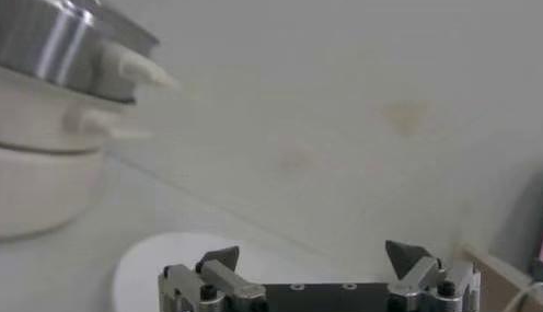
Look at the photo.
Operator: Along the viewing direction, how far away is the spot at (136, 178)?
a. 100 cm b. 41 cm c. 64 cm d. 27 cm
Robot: c. 64 cm
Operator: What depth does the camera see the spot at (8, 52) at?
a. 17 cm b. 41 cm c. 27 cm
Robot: c. 27 cm
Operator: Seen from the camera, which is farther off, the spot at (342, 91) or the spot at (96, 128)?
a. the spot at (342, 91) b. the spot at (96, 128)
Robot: a. the spot at (342, 91)
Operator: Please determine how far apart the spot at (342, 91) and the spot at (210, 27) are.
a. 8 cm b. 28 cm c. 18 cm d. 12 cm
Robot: b. 28 cm
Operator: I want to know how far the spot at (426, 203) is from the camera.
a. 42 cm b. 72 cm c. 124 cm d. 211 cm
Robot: b. 72 cm
